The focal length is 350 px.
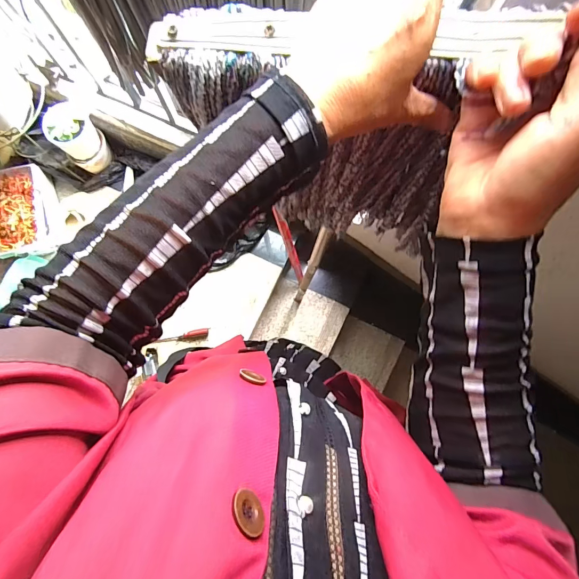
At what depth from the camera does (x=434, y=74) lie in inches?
10.32

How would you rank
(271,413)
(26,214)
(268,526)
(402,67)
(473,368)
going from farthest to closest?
(26,214) > (473,368) > (402,67) > (271,413) > (268,526)

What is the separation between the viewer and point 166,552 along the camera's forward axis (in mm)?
131

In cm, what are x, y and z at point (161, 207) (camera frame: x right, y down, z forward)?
(-7.5, -4.7, 19.5)

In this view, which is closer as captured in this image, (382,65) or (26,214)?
(382,65)

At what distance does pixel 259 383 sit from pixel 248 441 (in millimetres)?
62

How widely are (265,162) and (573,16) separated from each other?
168 mm

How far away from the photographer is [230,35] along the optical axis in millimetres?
250

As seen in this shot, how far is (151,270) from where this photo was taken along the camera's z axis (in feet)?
0.651

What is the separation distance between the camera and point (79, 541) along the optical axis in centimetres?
13.1

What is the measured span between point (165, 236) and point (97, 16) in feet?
1.555

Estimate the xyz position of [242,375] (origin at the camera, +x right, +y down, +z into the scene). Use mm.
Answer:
(-35, 61, 244)

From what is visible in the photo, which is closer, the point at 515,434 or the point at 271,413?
the point at 271,413

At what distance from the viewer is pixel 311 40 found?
0.244 metres

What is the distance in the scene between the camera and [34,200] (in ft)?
3.414

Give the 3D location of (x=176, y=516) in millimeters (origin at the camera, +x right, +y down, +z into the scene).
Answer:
(-49, 96, 142)

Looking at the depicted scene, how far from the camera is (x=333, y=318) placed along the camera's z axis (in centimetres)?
127.6

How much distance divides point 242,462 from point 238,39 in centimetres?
27.5

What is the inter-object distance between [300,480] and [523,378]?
17.2cm

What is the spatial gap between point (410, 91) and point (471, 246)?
0.116m

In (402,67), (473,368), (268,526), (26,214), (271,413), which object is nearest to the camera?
(268,526)

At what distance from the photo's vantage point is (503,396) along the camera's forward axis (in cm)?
25.9

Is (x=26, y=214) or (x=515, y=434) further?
(x=26, y=214)
